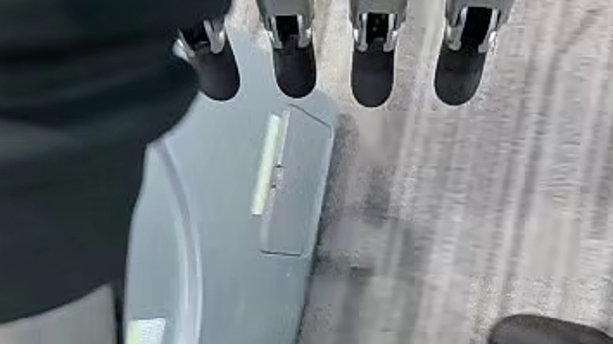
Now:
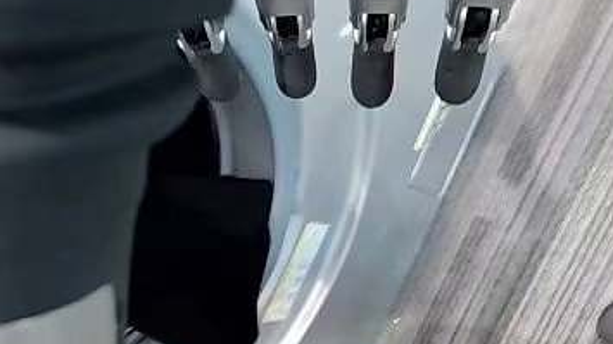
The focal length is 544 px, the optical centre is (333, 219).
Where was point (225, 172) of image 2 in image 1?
hidden
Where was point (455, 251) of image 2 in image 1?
[337, 308]
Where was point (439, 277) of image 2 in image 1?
[328, 340]
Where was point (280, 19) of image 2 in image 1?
on the gripper
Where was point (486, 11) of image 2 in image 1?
on the gripper
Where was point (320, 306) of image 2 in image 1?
out of view
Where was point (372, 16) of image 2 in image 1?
on the gripper
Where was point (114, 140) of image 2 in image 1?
on the gripper
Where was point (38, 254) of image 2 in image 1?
on the gripper
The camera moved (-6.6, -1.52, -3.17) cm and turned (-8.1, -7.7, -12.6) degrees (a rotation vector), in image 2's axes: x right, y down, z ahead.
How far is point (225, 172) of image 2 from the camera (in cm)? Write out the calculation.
Match in image 1: hidden, so can't triangulate
Estimated depth ≈ 36.6 cm
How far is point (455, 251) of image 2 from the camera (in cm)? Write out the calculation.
Match in image 1: (337, 308)
Lens distortion: small
Without the rotation = (337, 308) rotated by (8.1, 7.7, 12.6) degrees = (399, 238)
Disparity in x = 399 - 455 = -56 px
Pixels from centre = 399 - 333 = 66 px
Depth = (focal length · move right - pixels from centre · move ahead) / disparity = (544 · (-6.6) - 66 · (-3.17)) / (-56) = (-3590.4 - (-209.22)) / (-56) = -3381.18 / (-56) = 60.4 cm
